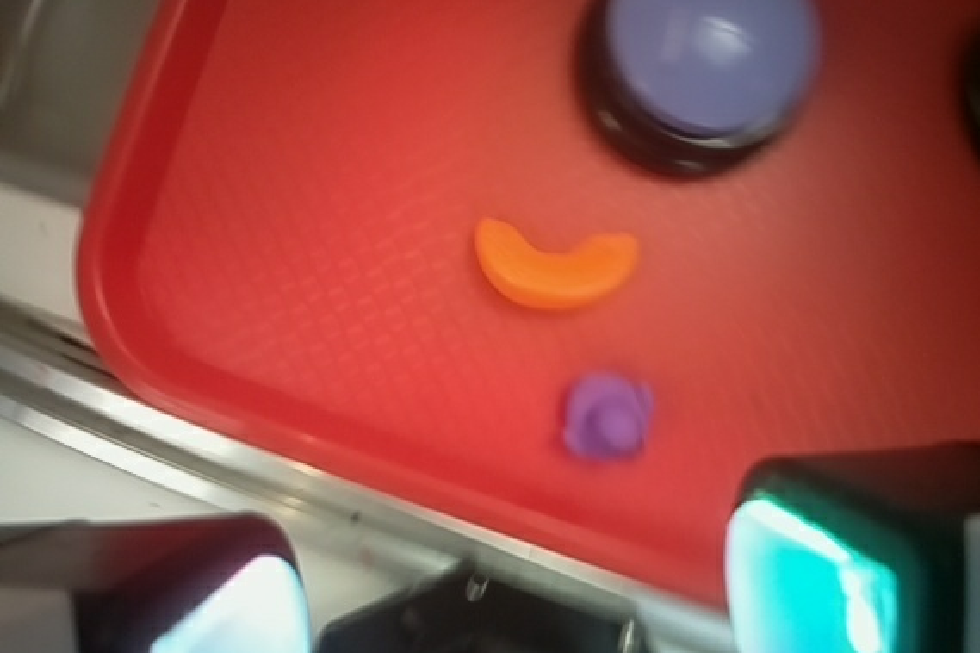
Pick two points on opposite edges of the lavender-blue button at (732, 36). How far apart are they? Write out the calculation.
Actual size ≈ 7.3 cm
Edges: (606, 24), (817, 45)
Apparent size = √((817 - 606)² + (45 - 24)²) = 212 px
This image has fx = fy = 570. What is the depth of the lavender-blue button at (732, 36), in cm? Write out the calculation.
Distance from the camera = focal length × actual size / apparent size = 570 × 7.3 / 212 = 19.6 cm
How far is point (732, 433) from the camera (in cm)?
22.3
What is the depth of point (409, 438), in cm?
22.1
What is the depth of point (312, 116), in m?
0.22
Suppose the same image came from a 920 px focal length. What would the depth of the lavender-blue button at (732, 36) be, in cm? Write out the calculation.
Distance from the camera = focal length × actual size / apparent size = 920 × 7.3 / 212 = 31.7 cm
